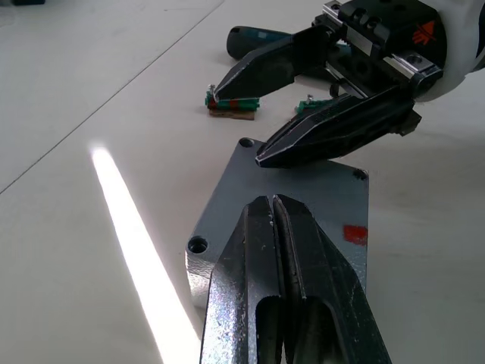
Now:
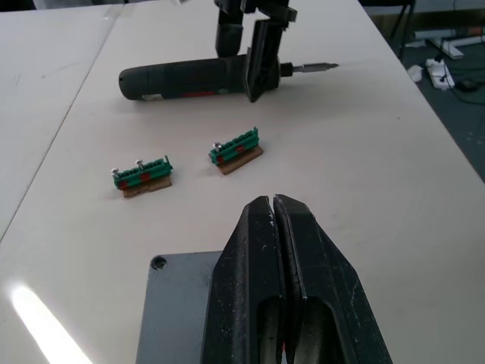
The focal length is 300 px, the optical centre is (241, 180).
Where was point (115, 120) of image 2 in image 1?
[217, 58]
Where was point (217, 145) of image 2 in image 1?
[310, 97]
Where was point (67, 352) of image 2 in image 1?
[128, 206]
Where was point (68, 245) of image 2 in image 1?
[150, 132]
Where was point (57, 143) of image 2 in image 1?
[162, 59]
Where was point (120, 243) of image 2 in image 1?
[195, 146]
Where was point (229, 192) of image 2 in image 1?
hidden
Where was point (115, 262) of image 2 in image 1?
[187, 158]
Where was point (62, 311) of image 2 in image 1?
[132, 176]
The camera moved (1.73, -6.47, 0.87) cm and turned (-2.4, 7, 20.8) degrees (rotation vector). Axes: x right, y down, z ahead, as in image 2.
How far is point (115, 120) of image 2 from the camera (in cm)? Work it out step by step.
Same point in image 1: (217, 58)
Lens distortion: small
With the camera's turn undone = (217, 58) rotated by (2.4, -7, -20.8) degrees = (133, 64)
Disparity in y = 64 - 120 = -56 px
Pixels from centre = 64 - 180 = -116 px
Depth = (focal length × move down - pixels from centre × move ahead) / disparity = (300 × (-6.47) - (-116) × 0.87) / (-56) = (-1941 - (-100.92)) / (-56) = -1840.08 / (-56) = 32.9 cm
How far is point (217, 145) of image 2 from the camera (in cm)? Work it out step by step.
Same point in image 1: (310, 97)
Lens distortion: small
With the camera's turn undone = (310, 97) rotated by (2.4, -7, -20.8) degrees = (238, 72)
Disparity in y = 72 - 145 = -73 px
Pixels from centre = 72 - 180 = -108 px
Depth = (focal length × move down - pixels from centre × move ahead) / disparity = (300 × (-6.47) - (-108) × 0.87) / (-73) = (-1941 - (-93.96)) / (-73) = -1847.04 / (-73) = 25.3 cm
